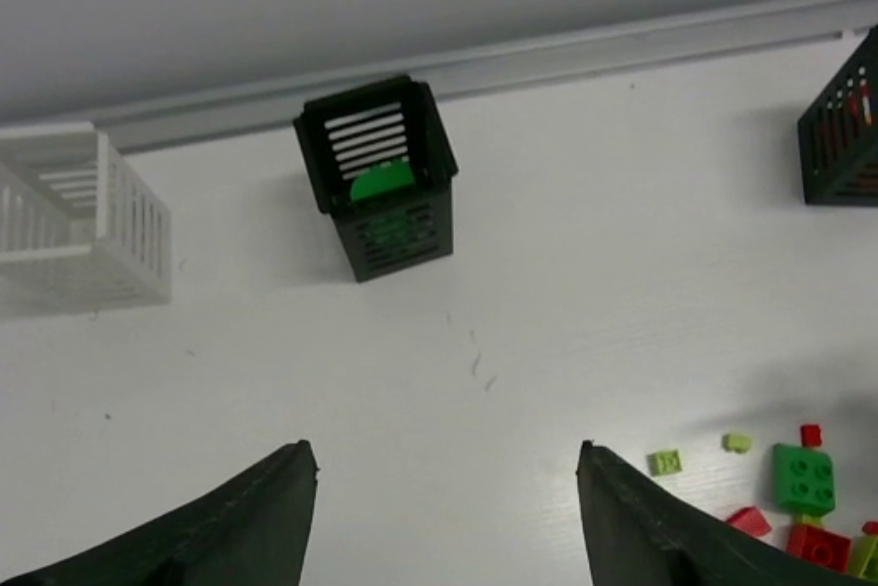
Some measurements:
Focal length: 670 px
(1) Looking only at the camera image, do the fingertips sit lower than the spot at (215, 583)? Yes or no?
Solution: No.
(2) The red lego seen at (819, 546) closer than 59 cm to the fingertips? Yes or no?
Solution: Yes.
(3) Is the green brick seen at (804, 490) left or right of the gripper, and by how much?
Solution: Around 22.5 cm right.
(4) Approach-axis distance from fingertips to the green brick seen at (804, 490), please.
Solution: 13.9 cm or so.
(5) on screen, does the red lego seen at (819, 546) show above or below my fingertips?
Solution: In the photo, the red lego seen at (819, 546) is below the fingertips.
